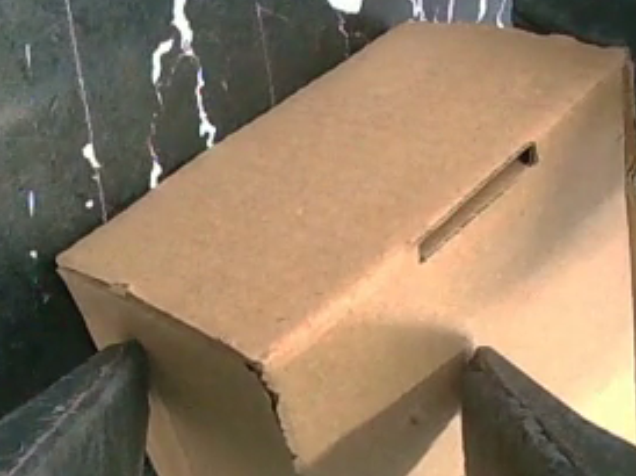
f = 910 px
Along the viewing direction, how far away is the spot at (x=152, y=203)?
Roughly 15.3 cm
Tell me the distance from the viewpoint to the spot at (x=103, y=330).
Roughly 15.0 cm
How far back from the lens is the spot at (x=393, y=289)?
Roughly 12.8 cm
